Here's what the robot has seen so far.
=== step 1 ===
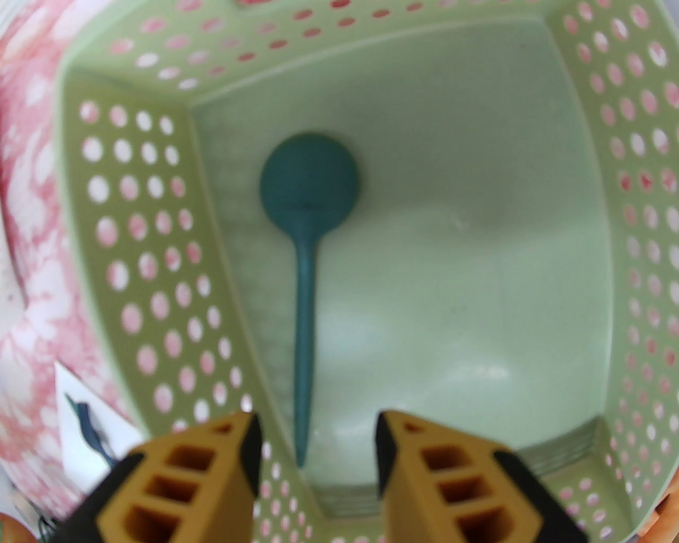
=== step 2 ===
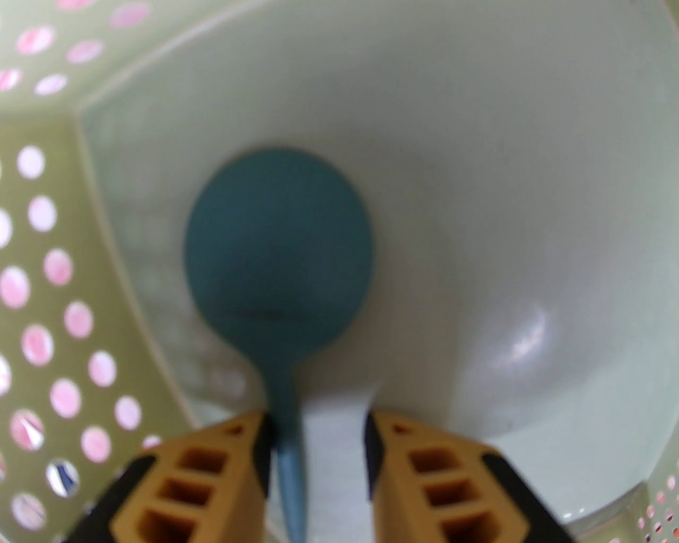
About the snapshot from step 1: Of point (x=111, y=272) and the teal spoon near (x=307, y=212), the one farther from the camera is the teal spoon near (x=307, y=212).
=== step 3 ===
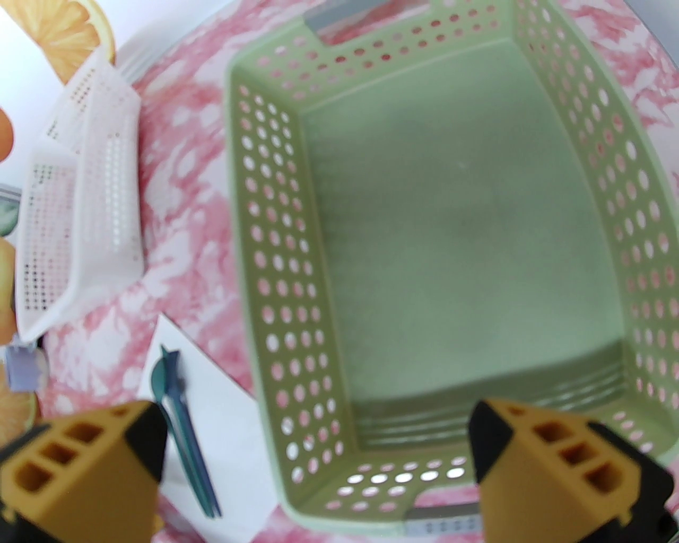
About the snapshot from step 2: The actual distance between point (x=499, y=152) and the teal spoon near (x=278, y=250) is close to 0.051 meters.
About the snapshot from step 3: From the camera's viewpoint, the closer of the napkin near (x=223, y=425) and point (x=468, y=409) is point (x=468, y=409).
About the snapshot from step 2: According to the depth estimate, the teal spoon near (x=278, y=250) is 0.072 meters from the camera.
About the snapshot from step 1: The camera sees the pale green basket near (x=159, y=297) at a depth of 0.120 meters.
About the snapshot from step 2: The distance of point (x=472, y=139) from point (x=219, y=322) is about 0.067 meters.
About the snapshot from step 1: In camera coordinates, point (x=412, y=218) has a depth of 0.145 meters.
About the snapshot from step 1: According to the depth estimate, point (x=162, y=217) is 0.130 meters from the camera.
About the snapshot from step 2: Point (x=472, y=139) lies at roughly 0.064 meters from the camera.
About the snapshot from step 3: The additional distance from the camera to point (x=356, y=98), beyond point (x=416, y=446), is 0.057 meters.
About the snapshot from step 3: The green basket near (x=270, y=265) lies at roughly 0.193 meters from the camera.
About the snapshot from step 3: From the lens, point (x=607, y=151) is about 0.129 meters away.
